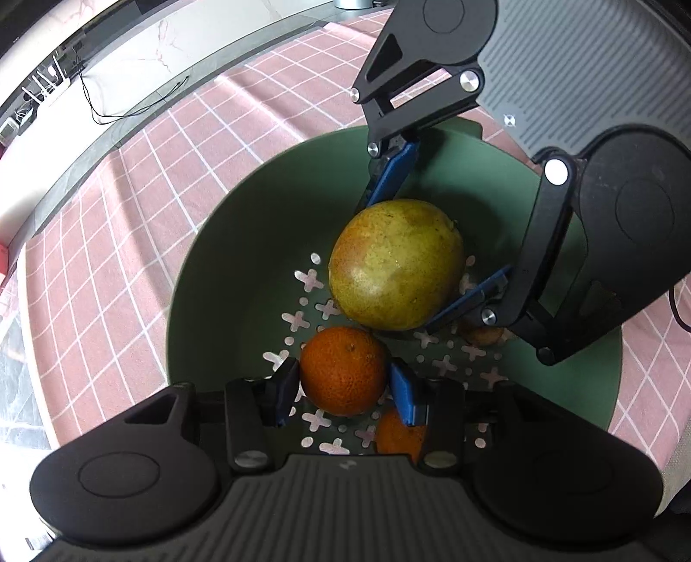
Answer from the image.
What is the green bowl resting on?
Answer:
The green bowl is on a pink cloth with white lines.
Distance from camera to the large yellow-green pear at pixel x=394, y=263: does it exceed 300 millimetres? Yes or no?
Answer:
no
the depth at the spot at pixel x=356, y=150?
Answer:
around 157 millimetres
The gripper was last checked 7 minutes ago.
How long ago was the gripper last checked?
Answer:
The gripper was last checked 7 minutes ago.
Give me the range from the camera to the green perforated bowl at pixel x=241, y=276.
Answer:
around 165 millimetres
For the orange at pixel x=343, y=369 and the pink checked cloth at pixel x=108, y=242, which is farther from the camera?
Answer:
the pink checked cloth
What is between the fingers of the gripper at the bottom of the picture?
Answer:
A round orange fruit is between its fingers.
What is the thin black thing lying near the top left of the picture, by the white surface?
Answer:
A black cable
